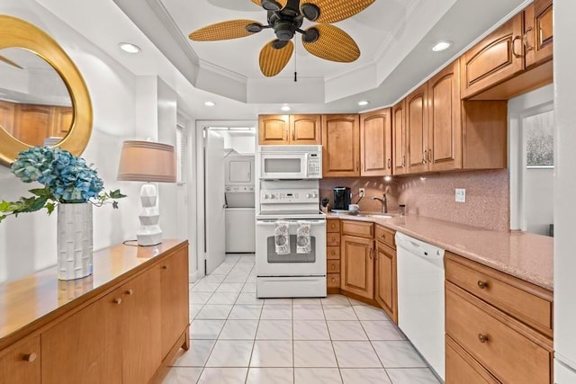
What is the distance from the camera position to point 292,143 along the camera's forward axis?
3336 mm

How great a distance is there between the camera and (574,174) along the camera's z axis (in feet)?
2.32

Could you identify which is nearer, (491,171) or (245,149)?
(491,171)

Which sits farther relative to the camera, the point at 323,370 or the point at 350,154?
the point at 350,154

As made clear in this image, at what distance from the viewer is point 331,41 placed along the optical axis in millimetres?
1614

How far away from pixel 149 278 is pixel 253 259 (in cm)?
318

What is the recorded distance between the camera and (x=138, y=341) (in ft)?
4.57

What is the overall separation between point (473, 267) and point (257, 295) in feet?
7.16

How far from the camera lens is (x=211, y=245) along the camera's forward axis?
12.4ft

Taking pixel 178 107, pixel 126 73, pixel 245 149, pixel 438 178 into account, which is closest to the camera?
pixel 126 73

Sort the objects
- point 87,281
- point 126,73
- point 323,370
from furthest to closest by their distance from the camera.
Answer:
point 126,73 → point 323,370 → point 87,281

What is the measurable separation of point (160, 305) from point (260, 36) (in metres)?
2.03

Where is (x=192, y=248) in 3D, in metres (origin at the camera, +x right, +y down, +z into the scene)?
(-1.25, 0.74, 3.53)

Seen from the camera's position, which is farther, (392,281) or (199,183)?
(199,183)

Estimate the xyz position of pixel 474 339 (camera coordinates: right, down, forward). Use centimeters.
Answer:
(88, 70, 128)

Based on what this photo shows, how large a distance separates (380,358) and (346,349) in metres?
0.24

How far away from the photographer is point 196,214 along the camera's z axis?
3602mm

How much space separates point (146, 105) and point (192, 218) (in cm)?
168

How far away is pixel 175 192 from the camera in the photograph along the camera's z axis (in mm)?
2684

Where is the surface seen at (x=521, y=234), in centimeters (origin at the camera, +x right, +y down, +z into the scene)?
(148, 27, 172)

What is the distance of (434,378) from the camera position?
172cm

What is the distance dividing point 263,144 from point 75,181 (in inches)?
91.6

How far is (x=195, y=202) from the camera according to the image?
3.58m
